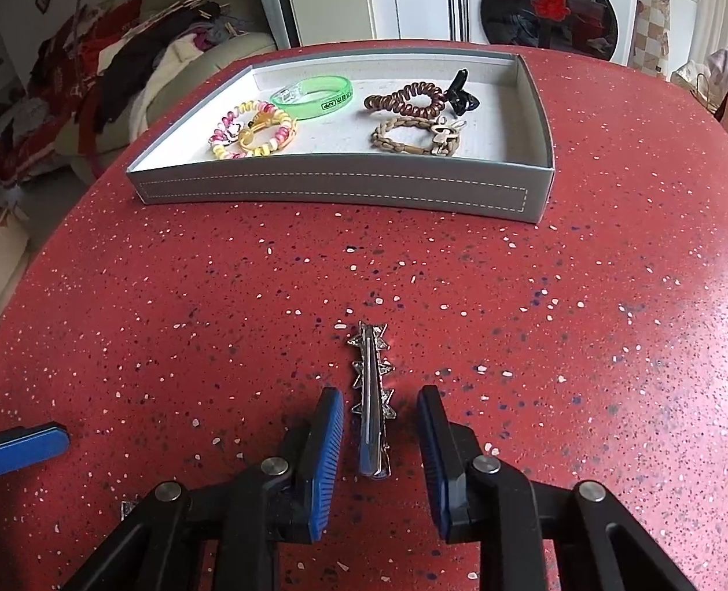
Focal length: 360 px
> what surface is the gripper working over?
It's a red tabletop with white and dark speckles.
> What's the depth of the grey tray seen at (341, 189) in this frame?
About 7.5 in.
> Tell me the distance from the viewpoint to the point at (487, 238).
About 6.7 in.
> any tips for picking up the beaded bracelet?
grip gently, don't stretch or snap it
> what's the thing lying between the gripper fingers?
a silver hair clip with star shapes
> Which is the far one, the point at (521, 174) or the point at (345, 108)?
The point at (345, 108).
